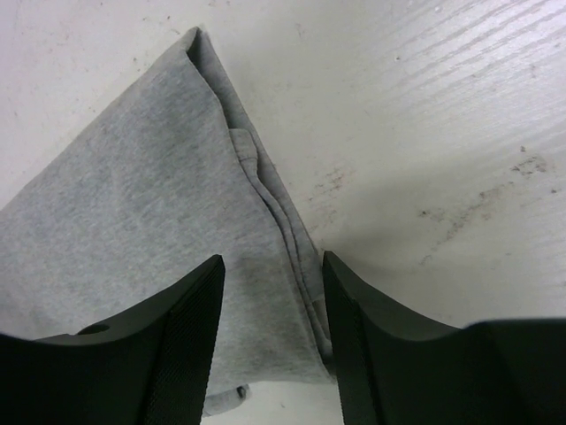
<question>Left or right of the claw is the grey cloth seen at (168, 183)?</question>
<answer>left</answer>
